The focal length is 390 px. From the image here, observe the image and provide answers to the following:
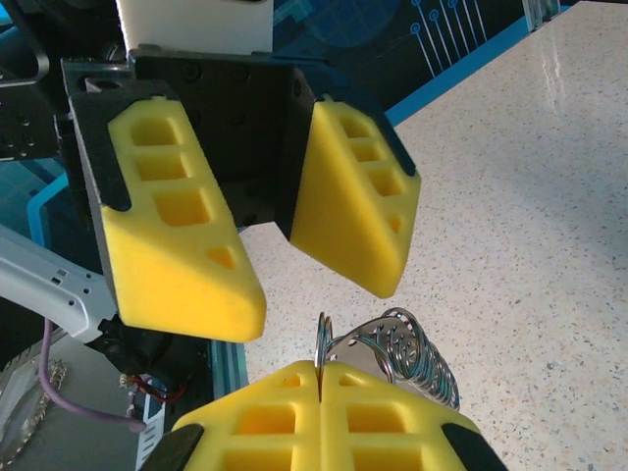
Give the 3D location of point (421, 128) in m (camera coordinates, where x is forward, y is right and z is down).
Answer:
(0.610, 0.169, -0.177)

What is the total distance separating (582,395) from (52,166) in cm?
77.0

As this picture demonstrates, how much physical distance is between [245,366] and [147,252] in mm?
432

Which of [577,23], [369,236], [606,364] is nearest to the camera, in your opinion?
[369,236]

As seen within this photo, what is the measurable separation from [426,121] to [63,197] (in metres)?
0.63

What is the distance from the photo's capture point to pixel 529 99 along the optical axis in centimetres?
52.0

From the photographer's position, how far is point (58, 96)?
18.2 centimetres

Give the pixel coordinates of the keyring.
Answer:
(407, 345)

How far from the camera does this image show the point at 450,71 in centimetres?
69.6

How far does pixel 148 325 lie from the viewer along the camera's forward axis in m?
0.09

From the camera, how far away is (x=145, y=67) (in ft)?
0.37

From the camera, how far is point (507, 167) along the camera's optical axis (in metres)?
0.46

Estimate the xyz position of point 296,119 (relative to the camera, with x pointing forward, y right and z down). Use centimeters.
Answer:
(13.6, -0.7, -4.3)

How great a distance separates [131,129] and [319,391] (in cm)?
7.4

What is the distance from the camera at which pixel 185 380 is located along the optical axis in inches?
19.09

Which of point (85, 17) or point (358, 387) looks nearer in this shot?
point (358, 387)

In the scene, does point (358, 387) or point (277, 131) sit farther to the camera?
point (277, 131)

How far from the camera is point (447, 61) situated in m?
0.70
